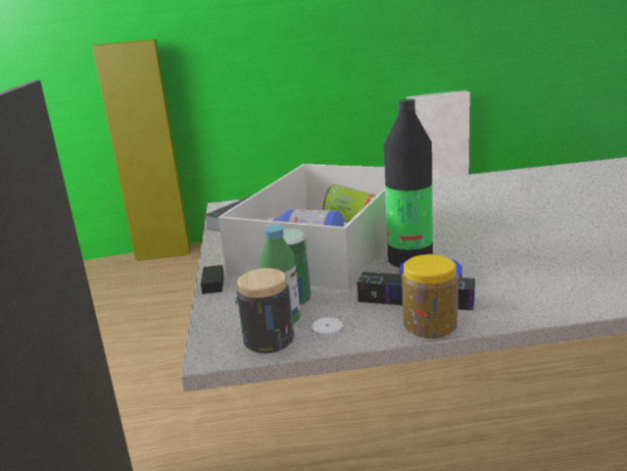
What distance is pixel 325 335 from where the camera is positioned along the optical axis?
93.9cm

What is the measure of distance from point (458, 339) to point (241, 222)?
454mm

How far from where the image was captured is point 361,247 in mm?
1132

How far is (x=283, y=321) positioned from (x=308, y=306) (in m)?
0.146

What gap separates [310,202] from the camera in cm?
149.6

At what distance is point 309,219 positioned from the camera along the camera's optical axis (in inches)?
46.72

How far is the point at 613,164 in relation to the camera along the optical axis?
1676 millimetres

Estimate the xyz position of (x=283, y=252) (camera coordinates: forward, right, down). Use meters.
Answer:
(0.953, -0.047, 0.027)

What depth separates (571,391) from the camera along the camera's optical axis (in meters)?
2.145

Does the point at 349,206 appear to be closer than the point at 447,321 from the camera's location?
No

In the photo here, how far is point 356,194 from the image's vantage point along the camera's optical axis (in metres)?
1.277

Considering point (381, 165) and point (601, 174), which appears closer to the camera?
point (601, 174)

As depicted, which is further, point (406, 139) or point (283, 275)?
point (406, 139)

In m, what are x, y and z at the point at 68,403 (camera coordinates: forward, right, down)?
(1.421, -0.575, 0.394)

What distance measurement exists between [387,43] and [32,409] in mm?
3047

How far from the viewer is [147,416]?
7.216ft

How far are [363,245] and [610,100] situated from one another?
12.302 ft
